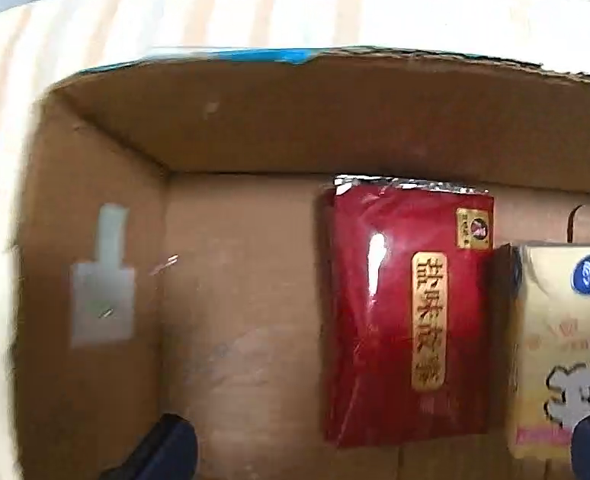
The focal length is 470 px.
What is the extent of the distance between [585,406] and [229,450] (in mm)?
171

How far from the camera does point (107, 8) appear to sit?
0.841 ft

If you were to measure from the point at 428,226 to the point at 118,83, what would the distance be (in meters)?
0.138

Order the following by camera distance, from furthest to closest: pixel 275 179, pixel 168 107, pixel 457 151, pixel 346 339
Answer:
pixel 275 179, pixel 346 339, pixel 457 151, pixel 168 107

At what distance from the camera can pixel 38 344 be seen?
139 millimetres

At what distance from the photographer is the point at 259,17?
0.242 metres

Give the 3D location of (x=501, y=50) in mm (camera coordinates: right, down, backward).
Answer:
(108, -107, -223)

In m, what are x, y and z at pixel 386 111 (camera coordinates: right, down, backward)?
(0.029, -0.042, -0.145)

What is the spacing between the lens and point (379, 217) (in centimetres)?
20.0

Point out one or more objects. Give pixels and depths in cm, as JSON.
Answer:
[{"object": "red snack pouch", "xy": [409, 313], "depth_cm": 19.6}, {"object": "yellow tissue pack", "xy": [585, 343], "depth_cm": 16.0}, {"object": "open cardboard box", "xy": [455, 69], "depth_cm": 11.4}]

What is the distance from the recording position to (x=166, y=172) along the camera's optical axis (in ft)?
0.734

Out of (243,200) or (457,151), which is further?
(243,200)

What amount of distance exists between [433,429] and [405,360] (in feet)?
0.119

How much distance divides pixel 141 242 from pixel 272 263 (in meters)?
0.063

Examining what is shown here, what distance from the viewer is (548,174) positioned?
0.184m

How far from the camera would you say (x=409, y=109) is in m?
0.142

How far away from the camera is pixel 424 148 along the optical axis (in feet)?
0.568

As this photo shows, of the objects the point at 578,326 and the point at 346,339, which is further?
the point at 346,339
